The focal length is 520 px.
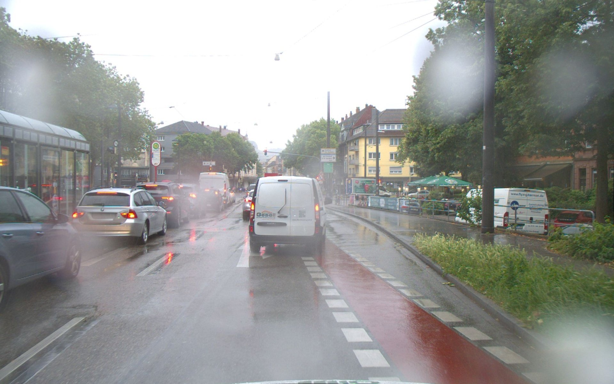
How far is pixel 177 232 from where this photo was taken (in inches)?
688

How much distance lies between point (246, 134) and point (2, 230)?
6082 millimetres

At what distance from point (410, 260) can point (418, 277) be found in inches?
86.9

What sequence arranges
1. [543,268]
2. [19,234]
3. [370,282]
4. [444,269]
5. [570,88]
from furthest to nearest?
1. [570,88]
2. [444,269]
3. [370,282]
4. [543,268]
5. [19,234]

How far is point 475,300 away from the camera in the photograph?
7.42m

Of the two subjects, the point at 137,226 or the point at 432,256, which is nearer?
the point at 432,256

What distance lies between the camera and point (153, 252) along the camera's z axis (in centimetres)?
1215

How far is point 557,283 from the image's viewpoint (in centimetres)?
618

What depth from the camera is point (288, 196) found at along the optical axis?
1155 centimetres

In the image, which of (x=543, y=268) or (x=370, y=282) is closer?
(x=543, y=268)

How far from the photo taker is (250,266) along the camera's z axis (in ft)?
34.2

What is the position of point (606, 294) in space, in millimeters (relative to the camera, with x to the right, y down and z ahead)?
(3034, 1033, 5323)

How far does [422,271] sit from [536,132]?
1824 centimetres

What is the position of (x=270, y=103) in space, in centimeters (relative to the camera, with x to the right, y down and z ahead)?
(-468, -909, 5792)

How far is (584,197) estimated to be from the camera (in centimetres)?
4442

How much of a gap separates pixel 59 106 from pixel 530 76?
52.1m

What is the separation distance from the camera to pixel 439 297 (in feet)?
24.3

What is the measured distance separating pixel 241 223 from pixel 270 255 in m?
0.93

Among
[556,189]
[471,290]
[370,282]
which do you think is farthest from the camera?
[556,189]

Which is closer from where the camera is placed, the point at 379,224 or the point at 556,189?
the point at 379,224

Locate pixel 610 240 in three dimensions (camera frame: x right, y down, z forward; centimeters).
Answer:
(614, 101, 1061)

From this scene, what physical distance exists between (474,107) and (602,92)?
12628 millimetres

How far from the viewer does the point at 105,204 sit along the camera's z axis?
1273 cm
